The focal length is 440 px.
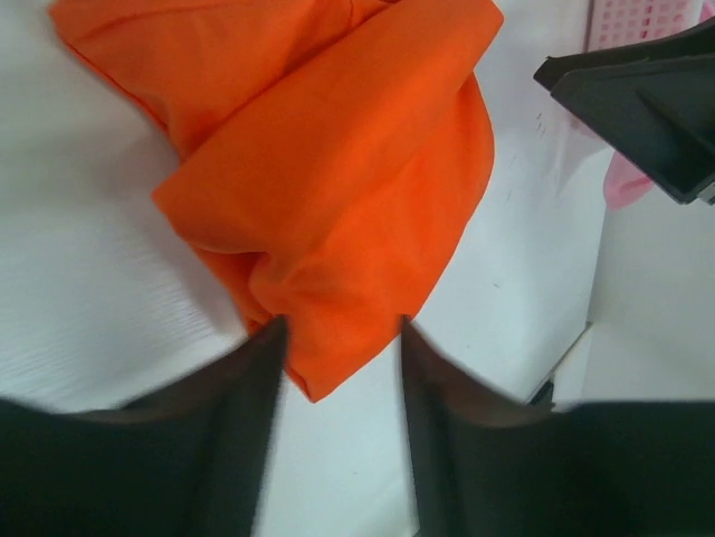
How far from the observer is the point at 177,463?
0.207ft

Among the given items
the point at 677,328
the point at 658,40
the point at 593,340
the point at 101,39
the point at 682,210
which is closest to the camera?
the point at 101,39

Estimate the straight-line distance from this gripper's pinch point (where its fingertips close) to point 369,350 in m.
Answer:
0.089

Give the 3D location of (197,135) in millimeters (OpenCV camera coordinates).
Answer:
(-62, -53, 170)

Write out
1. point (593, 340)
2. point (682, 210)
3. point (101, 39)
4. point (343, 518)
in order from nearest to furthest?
point (101, 39)
point (343, 518)
point (682, 210)
point (593, 340)

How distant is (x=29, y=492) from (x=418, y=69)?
0.640 feet

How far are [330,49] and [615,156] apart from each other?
40.6cm

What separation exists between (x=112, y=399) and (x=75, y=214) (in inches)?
3.35

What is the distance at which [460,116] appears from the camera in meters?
0.258

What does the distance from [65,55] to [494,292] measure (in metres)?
0.415

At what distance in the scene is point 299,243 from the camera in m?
0.172

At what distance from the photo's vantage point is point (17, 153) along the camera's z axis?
0.151 metres

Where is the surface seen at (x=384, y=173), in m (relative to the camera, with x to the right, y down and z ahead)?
(0.012, -0.044, 0.198)

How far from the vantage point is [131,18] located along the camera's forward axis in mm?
146

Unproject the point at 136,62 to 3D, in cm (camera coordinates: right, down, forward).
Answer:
(-7.7, -7.3, 15.1)

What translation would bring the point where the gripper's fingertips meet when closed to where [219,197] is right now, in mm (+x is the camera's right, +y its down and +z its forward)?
(-47, -45, 18)

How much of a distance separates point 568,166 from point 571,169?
1.3 centimetres

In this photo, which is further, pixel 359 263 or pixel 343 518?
pixel 343 518

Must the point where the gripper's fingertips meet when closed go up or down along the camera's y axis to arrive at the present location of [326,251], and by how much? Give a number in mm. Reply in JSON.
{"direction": "up", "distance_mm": 26}

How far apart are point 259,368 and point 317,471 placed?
24.0 centimetres

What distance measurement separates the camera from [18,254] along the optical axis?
6.22 inches

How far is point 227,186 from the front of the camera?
167mm

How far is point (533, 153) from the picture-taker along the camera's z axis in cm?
45.5

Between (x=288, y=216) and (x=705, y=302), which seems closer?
(x=288, y=216)

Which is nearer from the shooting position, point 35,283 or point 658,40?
point 35,283

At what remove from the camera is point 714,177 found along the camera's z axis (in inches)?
7.92

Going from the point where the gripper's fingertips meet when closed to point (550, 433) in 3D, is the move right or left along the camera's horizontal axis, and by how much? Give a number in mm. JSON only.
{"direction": "right", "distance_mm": 24}
